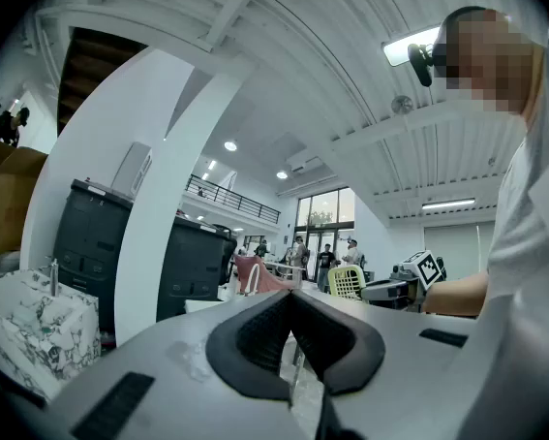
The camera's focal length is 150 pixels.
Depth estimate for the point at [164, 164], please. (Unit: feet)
Approx. 2 feet

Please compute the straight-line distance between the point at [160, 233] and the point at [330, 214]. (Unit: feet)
Approx. 21 feet

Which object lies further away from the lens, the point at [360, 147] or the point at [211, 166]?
The point at [211, 166]

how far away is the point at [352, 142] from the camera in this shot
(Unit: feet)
Approx. 5 feet

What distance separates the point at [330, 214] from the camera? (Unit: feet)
Approx. 20 feet

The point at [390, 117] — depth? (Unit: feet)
Approx. 4 feet

